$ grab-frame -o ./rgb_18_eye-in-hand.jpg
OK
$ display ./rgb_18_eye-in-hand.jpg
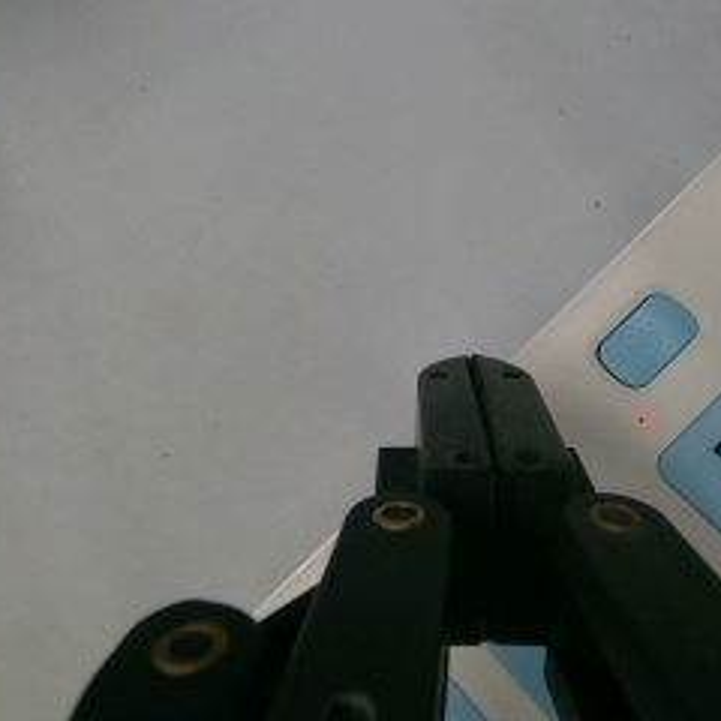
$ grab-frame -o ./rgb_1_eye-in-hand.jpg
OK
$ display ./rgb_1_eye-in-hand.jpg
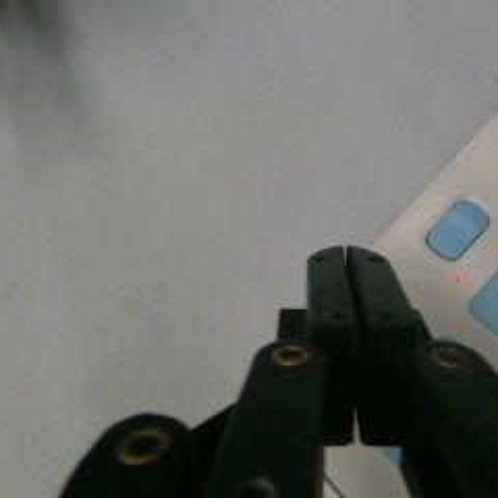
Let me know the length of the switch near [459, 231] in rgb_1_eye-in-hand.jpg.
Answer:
1.8 cm
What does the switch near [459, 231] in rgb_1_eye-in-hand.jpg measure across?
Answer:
1.2 cm
